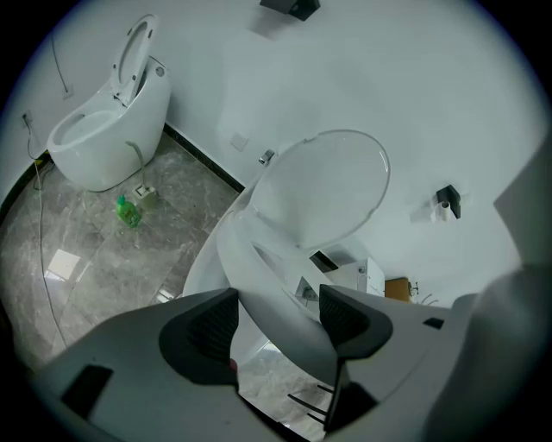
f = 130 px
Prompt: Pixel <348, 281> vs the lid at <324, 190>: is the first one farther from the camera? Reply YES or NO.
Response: YES

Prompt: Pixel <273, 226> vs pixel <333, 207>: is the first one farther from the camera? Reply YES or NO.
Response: YES

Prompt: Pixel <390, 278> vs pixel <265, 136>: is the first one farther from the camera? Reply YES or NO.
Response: YES

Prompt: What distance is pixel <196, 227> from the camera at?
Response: 26.8 inches

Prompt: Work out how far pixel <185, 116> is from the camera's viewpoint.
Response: 23.7 inches

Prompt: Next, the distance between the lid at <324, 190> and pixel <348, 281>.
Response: 27.2 inches

